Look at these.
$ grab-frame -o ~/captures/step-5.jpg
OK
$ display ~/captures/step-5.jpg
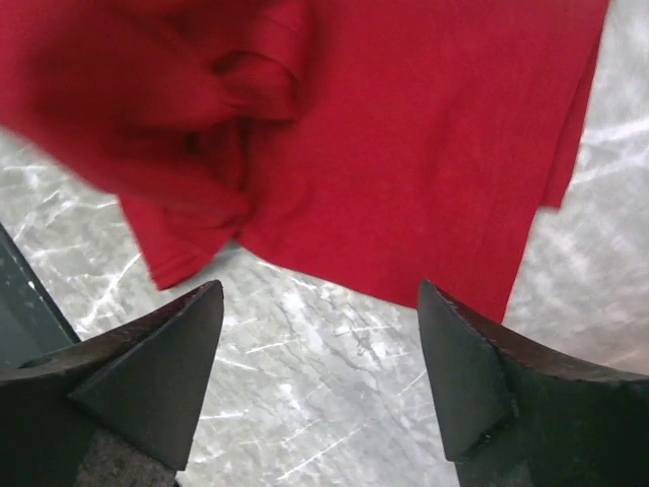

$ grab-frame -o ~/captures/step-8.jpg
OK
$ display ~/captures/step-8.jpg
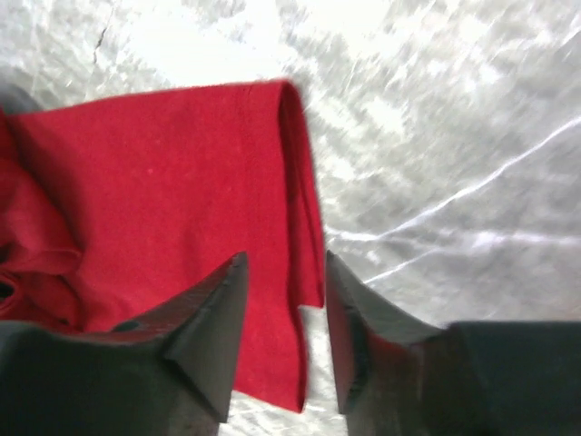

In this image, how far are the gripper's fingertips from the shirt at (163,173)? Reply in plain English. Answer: About 11 centimeters from the shirt at (163,173).
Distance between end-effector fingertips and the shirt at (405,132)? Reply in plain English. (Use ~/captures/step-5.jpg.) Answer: 15 centimeters in a straight line.
